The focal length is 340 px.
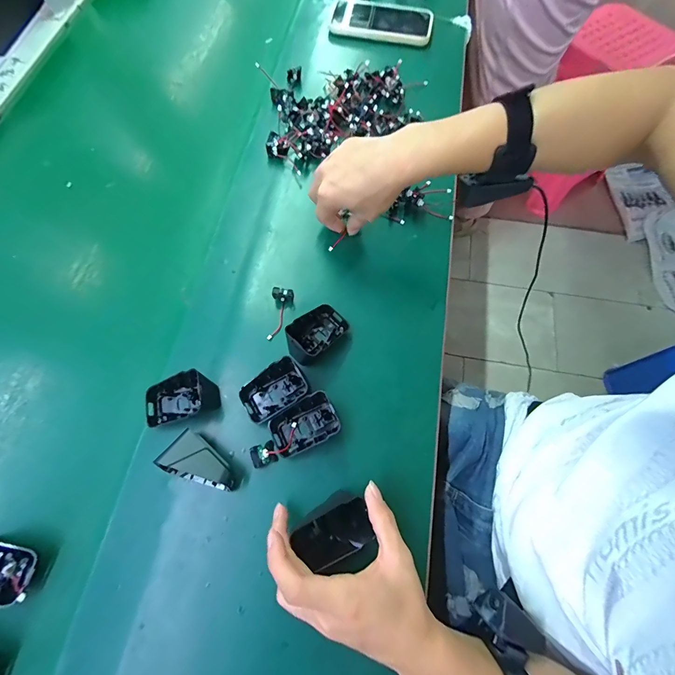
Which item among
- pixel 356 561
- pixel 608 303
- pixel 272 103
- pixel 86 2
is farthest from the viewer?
pixel 608 303

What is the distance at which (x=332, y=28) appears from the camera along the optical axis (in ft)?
1.899

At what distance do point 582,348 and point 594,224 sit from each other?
499mm

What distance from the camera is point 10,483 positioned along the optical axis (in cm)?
34.2

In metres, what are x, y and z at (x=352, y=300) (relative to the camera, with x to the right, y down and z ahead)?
(0.018, -0.044, 0.411)

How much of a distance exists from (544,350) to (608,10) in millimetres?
1029

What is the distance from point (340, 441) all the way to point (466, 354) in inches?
35.50

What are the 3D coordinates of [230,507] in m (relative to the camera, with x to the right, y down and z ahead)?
(-0.103, 0.163, 0.328)

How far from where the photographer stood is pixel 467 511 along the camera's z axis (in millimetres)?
411

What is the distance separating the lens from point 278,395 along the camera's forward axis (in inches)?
14.26

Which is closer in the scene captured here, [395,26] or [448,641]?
[448,641]

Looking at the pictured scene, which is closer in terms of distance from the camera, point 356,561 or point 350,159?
point 356,561

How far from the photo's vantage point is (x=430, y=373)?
1.268 feet

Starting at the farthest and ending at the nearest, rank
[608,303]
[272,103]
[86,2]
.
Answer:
[608,303], [86,2], [272,103]

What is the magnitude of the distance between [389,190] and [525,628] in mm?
421

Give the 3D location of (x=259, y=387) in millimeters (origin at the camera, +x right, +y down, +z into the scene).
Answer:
(-81, 52, 357)

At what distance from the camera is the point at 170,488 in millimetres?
332

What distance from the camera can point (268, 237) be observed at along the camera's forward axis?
0.436 meters

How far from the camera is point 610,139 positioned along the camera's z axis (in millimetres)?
289

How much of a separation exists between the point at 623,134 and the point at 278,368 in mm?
363

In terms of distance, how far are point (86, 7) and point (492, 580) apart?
116.5 cm

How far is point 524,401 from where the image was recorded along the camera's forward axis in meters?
0.477
